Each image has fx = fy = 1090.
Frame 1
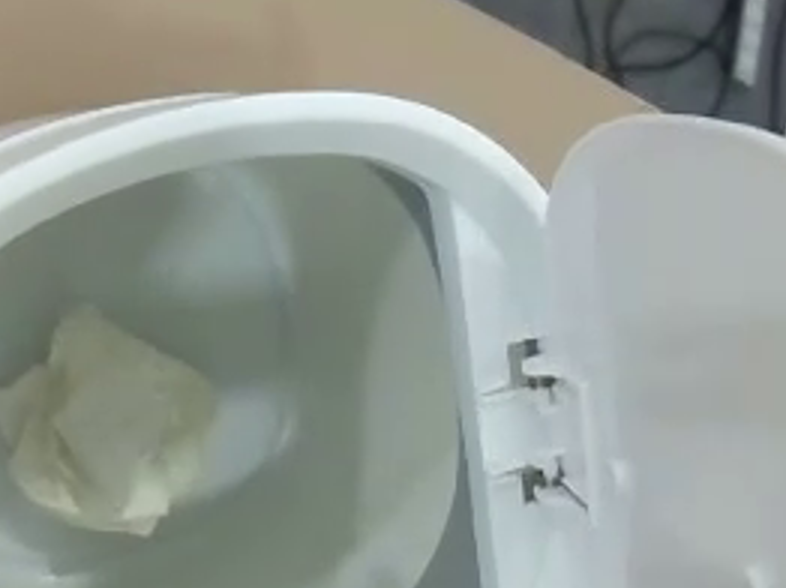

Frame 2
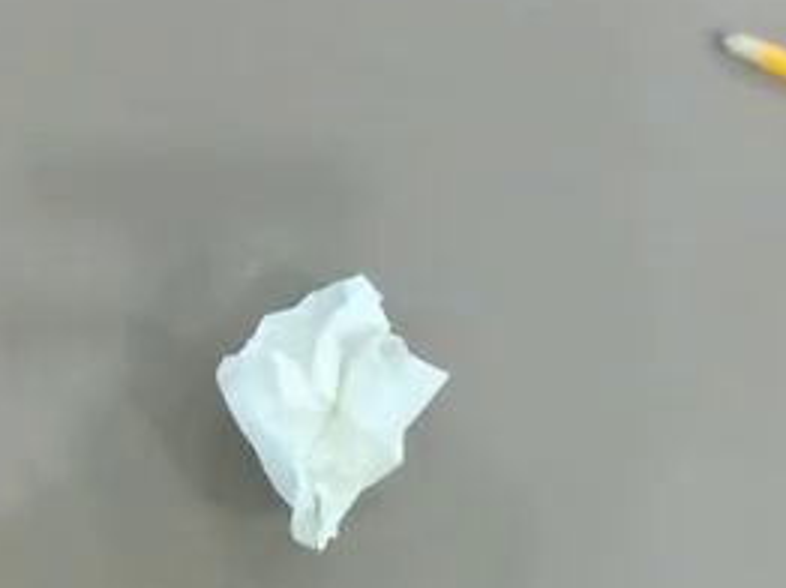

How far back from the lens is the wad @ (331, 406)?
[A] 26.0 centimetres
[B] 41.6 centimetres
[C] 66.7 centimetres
A
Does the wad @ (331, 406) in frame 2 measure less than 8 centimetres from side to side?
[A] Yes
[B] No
A
